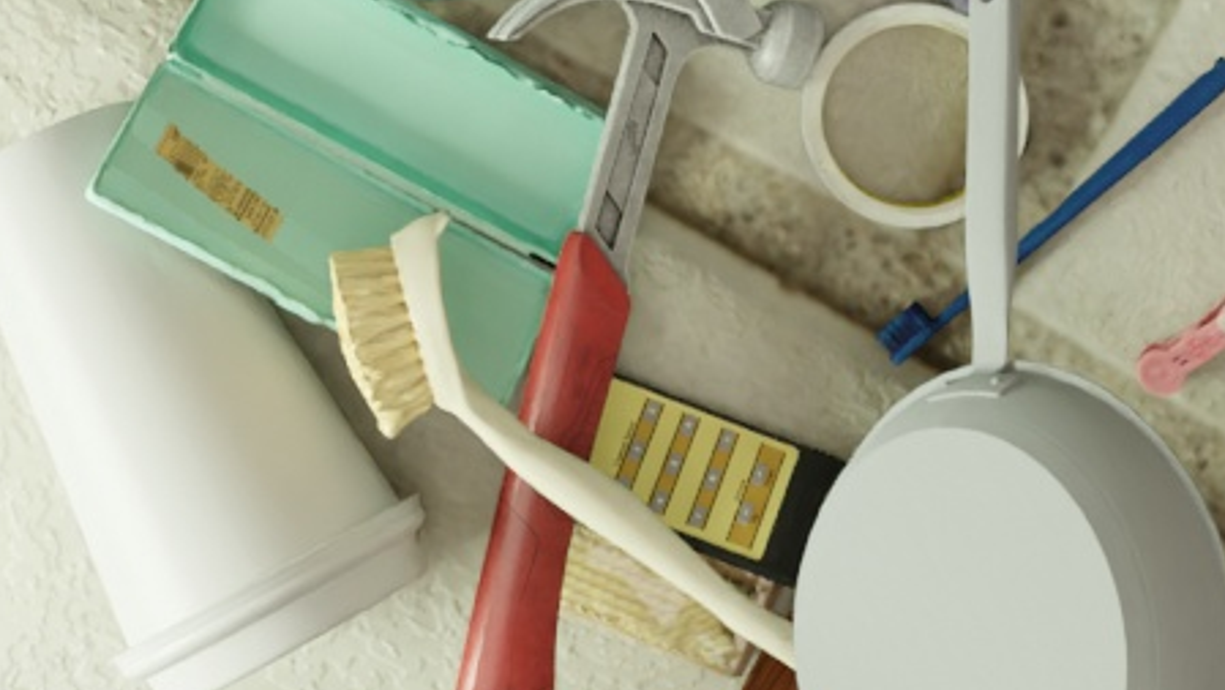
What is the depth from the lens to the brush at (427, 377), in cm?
96.1
